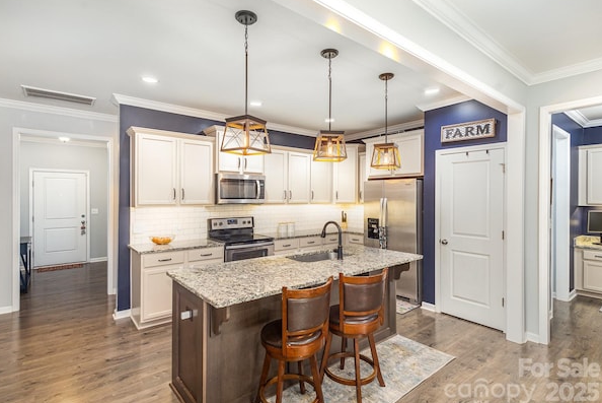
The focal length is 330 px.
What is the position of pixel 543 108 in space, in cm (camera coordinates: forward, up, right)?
(334, 94, 245)

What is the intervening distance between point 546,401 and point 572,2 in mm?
2789

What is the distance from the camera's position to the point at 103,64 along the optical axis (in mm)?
3031

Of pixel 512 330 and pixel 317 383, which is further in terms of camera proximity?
pixel 512 330

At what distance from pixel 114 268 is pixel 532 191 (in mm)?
5668

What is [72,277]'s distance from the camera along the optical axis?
242 inches

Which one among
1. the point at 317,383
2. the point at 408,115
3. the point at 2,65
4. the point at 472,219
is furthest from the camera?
the point at 408,115

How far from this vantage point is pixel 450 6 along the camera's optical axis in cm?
215

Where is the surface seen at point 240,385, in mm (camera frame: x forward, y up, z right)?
(2327, -1300, -428)

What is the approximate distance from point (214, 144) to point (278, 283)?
113 inches

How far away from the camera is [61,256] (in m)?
7.13

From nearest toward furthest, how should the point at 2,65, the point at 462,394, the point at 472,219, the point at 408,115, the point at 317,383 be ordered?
the point at 317,383
the point at 462,394
the point at 2,65
the point at 472,219
the point at 408,115

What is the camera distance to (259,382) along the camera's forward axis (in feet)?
7.84

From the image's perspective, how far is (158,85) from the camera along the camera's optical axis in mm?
3638

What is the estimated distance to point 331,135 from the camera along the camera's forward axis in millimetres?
2785

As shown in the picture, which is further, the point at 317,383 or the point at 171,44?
the point at 171,44

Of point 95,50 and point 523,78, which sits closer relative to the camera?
point 95,50

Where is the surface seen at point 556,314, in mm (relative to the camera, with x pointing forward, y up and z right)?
(4338, -1477, 3359)

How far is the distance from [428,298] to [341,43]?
3486mm

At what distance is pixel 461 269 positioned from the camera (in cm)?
411

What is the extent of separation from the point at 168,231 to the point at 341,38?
3.29m

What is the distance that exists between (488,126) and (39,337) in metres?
5.47

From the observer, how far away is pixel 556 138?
4526mm
